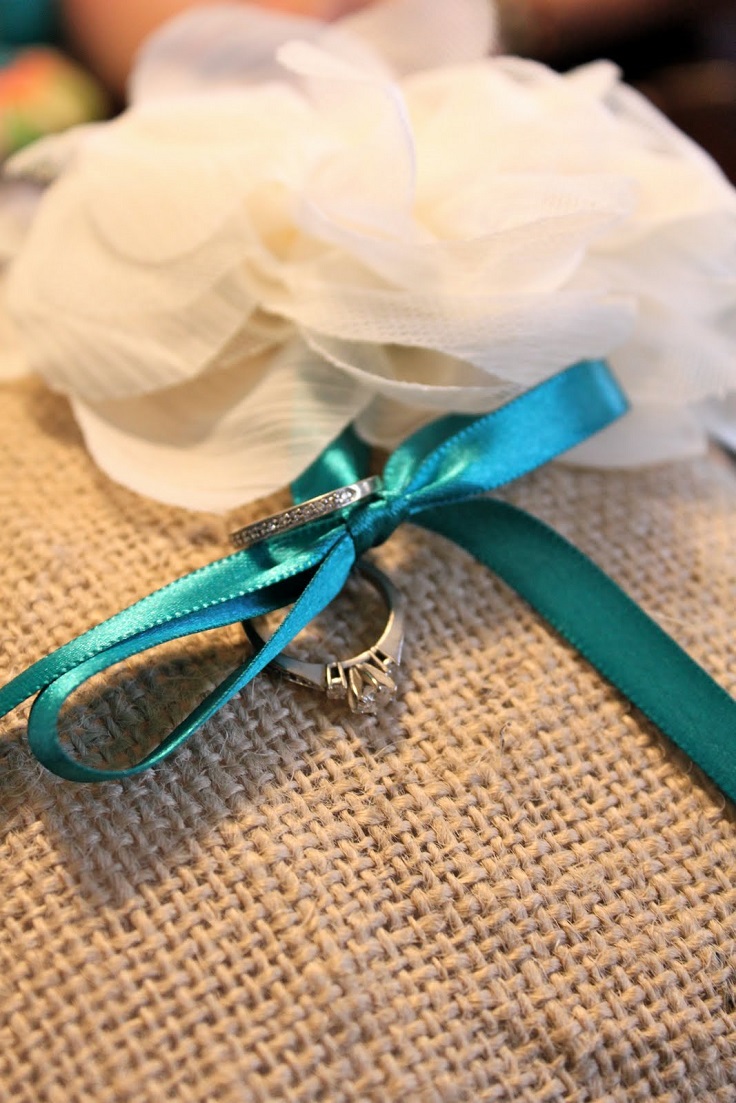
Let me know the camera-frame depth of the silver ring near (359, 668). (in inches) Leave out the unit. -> 7.3
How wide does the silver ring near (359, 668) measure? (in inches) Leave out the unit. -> 0.7
